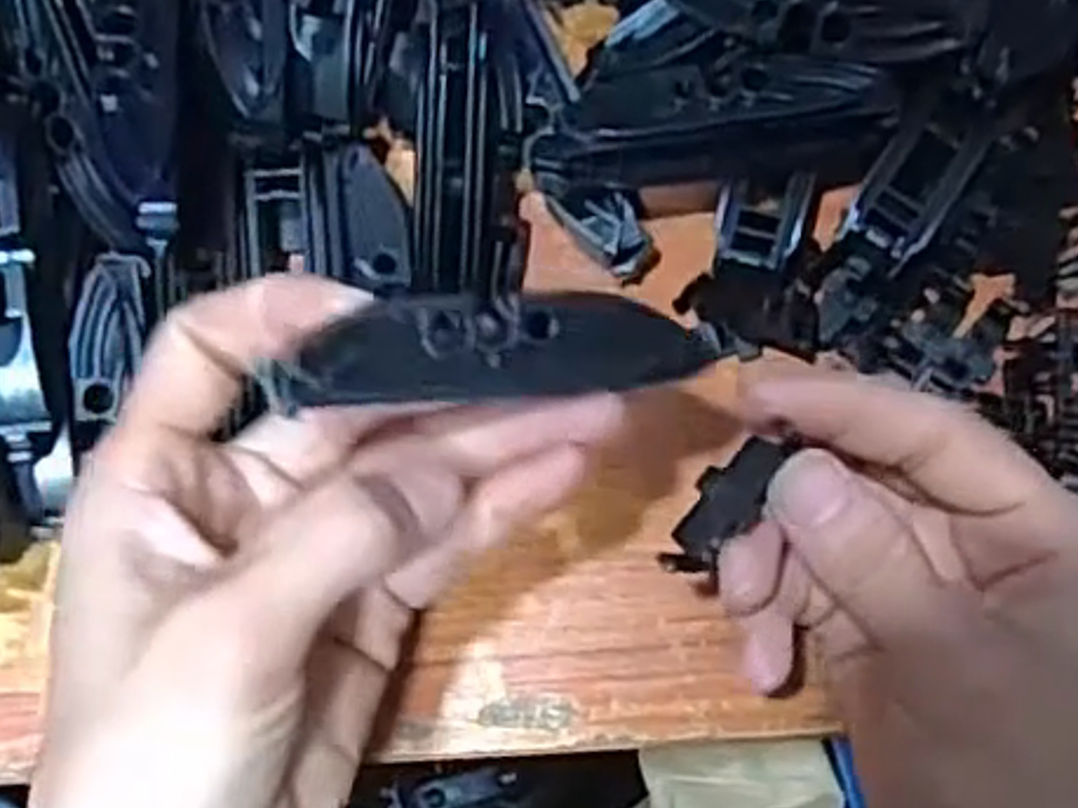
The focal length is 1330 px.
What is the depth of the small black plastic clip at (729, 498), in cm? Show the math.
Edge pixels: (766, 435), (689, 574)
Actual size ≈ 3.1 cm
Apparent size = √((766 - 689)² + (574 - 435)²) = 159 px
Depth = focal length · actual size / apparent size = 1330 · 3.1 / 159 = 25.9 cm
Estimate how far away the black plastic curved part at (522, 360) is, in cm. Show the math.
Edge pixels: (275, 363), (724, 351)
Actual size ≈ 8.0 cm
Apparent size = √((724 - 275)² + (363 - 351)²) = 449 px
Depth = focal length · actual size / apparent size = 1330 · 8.0 / 449 = 23.7 cm
